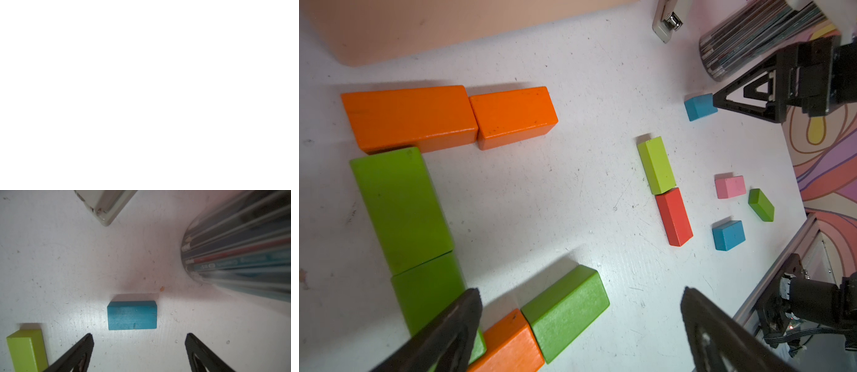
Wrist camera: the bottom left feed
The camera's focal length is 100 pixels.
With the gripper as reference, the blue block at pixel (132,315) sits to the left.
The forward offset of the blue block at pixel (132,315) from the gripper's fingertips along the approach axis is 3.0 cm.
